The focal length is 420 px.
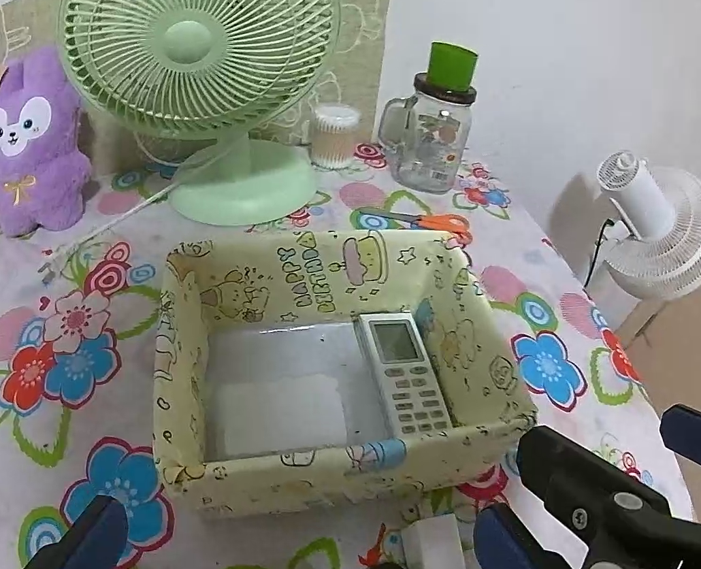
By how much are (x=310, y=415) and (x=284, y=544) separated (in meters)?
0.086

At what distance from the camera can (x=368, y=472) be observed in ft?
0.608

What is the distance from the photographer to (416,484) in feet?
0.737

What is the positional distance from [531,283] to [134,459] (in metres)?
0.417

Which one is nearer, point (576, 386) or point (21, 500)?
point (21, 500)

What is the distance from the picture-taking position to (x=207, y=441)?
9.21 inches

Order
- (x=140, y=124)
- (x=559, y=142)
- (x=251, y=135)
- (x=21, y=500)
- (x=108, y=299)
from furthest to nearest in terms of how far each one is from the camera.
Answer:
(x=559, y=142) → (x=251, y=135) → (x=108, y=299) → (x=140, y=124) → (x=21, y=500)

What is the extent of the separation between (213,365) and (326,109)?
358mm

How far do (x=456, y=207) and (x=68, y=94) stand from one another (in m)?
0.473

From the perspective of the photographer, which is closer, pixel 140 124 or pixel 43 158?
pixel 140 124

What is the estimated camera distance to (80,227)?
0.416 metres

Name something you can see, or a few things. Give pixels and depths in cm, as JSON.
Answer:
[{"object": "remote", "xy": [403, 374], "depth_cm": 29.2}, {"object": "box", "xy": [184, 381], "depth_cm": 21.6}]

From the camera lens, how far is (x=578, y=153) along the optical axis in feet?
2.410

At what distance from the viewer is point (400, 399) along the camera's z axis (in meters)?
0.276

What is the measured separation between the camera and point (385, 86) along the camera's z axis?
553mm

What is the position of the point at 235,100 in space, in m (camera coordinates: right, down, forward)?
(-0.084, -0.150, 0.301)

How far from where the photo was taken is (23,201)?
36.4 centimetres

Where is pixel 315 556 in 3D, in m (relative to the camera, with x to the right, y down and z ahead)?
(-0.019, 0.168, 0.220)
